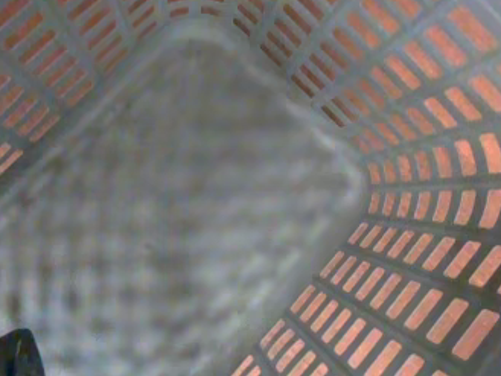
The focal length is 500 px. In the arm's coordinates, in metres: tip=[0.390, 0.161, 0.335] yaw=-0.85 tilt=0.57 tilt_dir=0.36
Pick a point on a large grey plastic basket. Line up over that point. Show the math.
Large grey plastic basket: pixel (267, 145)
Where the gripper would land: (200, 248)
Error right in the picture ≈ 0.053 m
Error up in the picture ≈ 0.086 m
Picture right, in the arm's axes = (cos(yaw), sin(yaw)) = (cos(-0.85), sin(-0.85)) = (0.660, -0.751)
Picture up, in the arm's axes = (-sin(yaw), cos(yaw)) = (0.751, 0.660)
Move = error right * picture right + error up * picture up = 0.053 * (0.660, -0.751) + 0.086 * (0.751, 0.660) = (0.100, 0.017) m
Goal = tip + move = (0.390, 0.161) + (0.100, 0.017) = (0.490, 0.178) m
Distance to move = sqrt(0.100^2 + 0.017^2) = 0.101 m
Lined up to begin with (within 0.02 m)? 0.101 >= 0.02, so no
